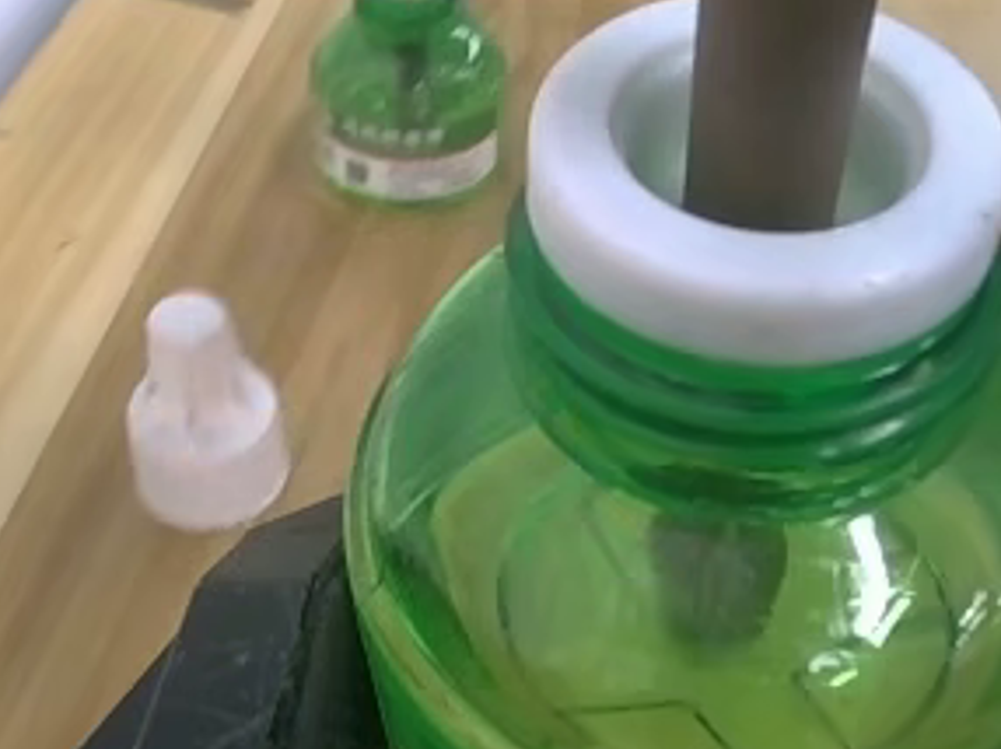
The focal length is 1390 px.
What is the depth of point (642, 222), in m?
0.062
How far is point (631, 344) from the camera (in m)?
0.063
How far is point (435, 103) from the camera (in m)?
0.286
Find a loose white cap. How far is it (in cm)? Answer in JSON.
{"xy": [204, 418], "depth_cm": 22.9}
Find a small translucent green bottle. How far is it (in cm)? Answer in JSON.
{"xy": [729, 621], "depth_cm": 6.9}
